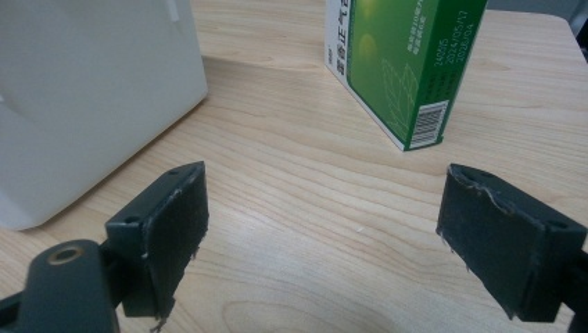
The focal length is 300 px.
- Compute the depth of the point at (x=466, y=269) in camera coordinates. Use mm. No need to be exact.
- ~131 millimeters.
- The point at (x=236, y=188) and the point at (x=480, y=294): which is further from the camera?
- The point at (x=236, y=188).
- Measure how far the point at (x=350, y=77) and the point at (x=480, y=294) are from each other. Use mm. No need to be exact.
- ~174 millimeters.
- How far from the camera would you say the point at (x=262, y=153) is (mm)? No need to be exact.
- ~195 millimeters.
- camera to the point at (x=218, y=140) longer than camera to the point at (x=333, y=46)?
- No.
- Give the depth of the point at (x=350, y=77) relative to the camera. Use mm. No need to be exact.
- ~240 millimeters.
